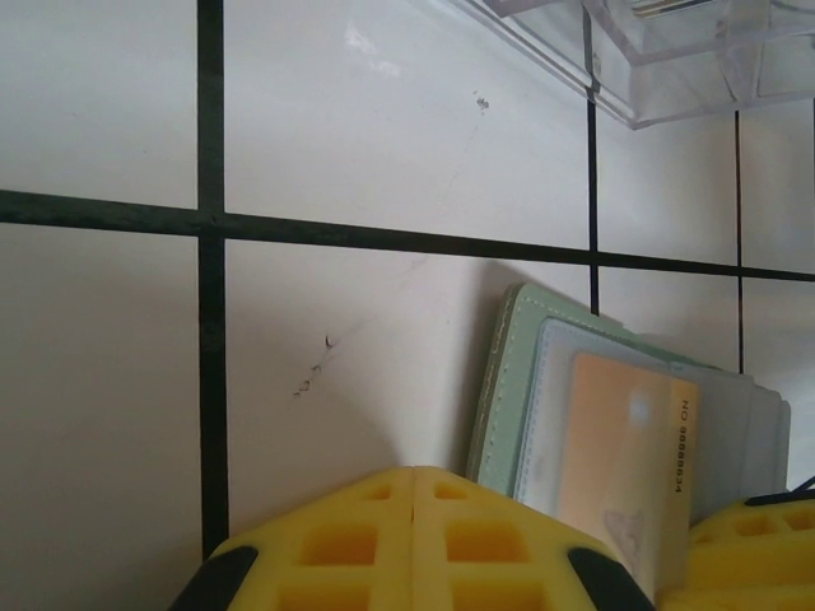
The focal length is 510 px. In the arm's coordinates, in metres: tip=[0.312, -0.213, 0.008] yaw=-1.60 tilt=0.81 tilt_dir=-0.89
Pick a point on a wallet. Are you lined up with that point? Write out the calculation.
Wallet: pixel (499, 382)
Where the gripper would land if it went straight down: (402, 487)
Offset right in the image ~ 0.018 m
Offset up in the image ~ 0.020 m
Image right, in the arm's axes = (cos(yaw), sin(yaw)) = (cos(-1.60), sin(-1.60)) = (-0.029, -1.000)
Image up, in the arm's axes = (-sin(yaw), cos(yaw)) = (1.000, -0.029)
Move = offset right * image right + offset up * image up = 0.018 * (-0.029, -1.000) + 0.020 * (1.000, -0.029) = (0.019, -0.019) m
New position = tip + move = (0.312, -0.213) + (0.019, -0.019) = (0.331, -0.232) m
Distance to move = sqrt(0.019**2 + (-0.019)**2) = 0.027 m
Lined up (within 0.02 m)? 0.027 >= 0.02, so no
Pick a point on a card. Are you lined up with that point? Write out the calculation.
Card: pixel (624, 433)
Where the gripper would land if it went straight down: (402, 487)
Offset right in the image ~ 0.060 m
Offset up in the image ~ 0.005 m
Image right, in the arm's axes = (cos(yaw), sin(yaw)) = (cos(-1.60), sin(-1.60)) = (-0.029, -1.000)
Image up, in the arm's axes = (-sin(yaw), cos(yaw)) = (1.000, -0.029)
Move = offset right * image right + offset up * image up = 0.060 * (-0.029, -1.000) + 0.005 * (1.000, -0.029) = (0.003, -0.060) m
New position = tip + move = (0.312, -0.213) + (0.003, -0.060) = (0.315, -0.273) m
Distance to move = sqrt(0.003**2 + (-0.060)**2) = 0.060 m
Lined up (within 0.02 m)? 0.060 >= 0.02, so no
